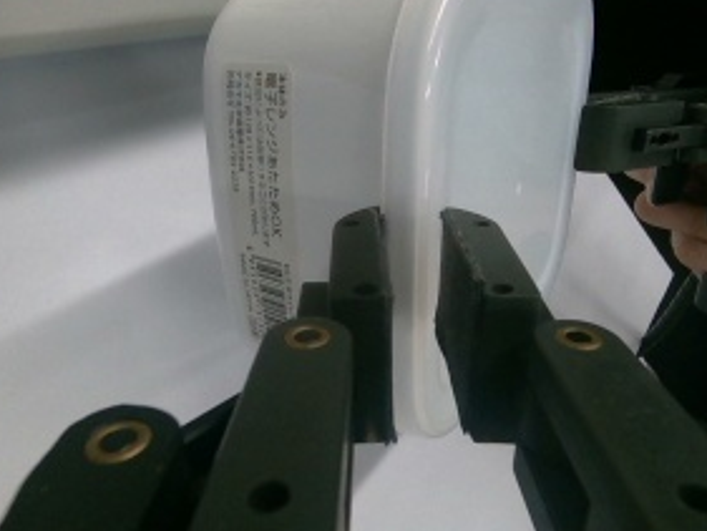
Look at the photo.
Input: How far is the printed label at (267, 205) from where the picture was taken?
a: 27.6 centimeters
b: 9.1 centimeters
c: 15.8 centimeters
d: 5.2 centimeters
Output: c
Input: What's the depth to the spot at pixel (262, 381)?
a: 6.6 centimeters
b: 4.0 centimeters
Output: a
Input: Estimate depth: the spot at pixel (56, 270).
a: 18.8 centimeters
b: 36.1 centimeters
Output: a
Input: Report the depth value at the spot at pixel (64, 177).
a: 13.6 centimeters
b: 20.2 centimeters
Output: b
